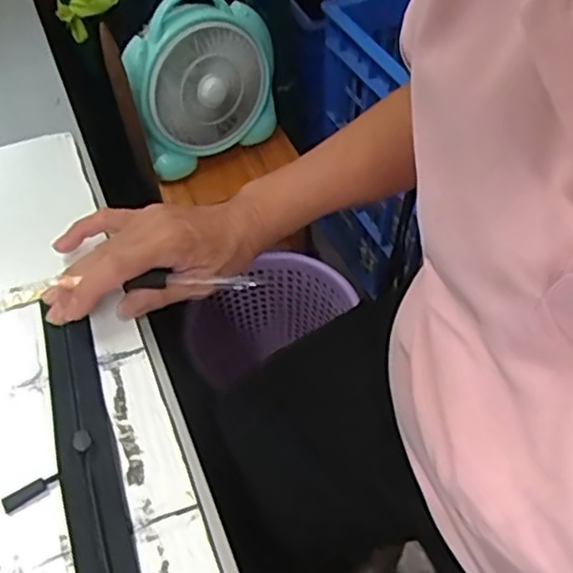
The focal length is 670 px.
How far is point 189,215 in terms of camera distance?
46.4 centimetres

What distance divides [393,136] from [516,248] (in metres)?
0.245

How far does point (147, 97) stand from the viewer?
2.966 feet

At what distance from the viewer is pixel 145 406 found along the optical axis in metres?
0.423

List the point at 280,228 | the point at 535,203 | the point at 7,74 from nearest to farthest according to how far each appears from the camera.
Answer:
the point at 535,203
the point at 280,228
the point at 7,74

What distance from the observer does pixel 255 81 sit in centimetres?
97.7

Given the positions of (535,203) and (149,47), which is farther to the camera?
(149,47)

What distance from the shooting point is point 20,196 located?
62.2 centimetres

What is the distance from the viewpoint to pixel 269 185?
501mm

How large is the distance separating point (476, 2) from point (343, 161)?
0.779 ft

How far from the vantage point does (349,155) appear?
0.496m

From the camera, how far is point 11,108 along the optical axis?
114.6 centimetres

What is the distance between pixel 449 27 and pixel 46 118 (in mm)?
1115

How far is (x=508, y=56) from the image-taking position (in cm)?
24.9

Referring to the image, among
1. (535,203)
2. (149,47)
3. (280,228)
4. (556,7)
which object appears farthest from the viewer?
(149,47)

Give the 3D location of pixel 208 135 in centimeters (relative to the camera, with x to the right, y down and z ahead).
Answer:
(-11.5, -22.2, 97.5)

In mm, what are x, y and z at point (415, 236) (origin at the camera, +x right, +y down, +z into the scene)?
(201, -78, 1035)

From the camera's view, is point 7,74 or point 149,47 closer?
point 149,47

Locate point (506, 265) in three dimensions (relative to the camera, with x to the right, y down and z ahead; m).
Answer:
(0.092, -0.009, 0.277)

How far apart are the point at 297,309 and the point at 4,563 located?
83.3 cm

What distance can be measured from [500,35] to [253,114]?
778 millimetres

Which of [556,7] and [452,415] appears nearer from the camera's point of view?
[556,7]

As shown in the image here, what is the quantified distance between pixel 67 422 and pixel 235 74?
0.653 m
